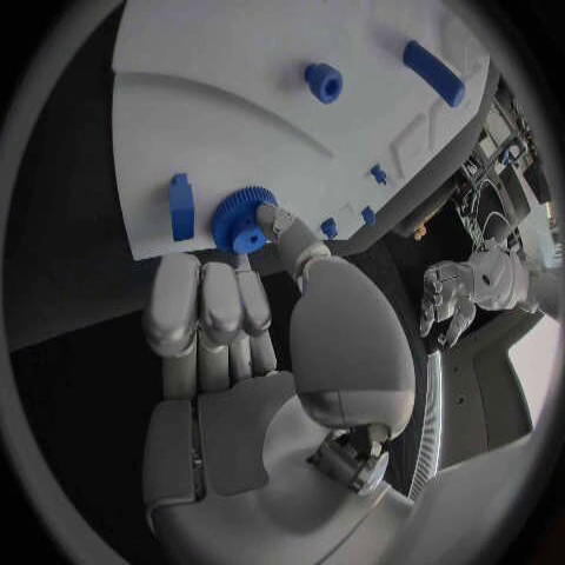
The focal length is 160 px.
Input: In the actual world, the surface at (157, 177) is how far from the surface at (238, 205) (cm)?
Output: It's about 6cm.
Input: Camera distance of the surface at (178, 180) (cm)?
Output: It's about 7cm away.
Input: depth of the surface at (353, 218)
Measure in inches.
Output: I'd say 10in.
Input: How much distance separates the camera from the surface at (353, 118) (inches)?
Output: I'd estimate 3in.
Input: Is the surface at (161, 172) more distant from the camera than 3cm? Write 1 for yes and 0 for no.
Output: 1
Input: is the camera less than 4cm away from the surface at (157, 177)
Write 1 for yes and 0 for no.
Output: 0
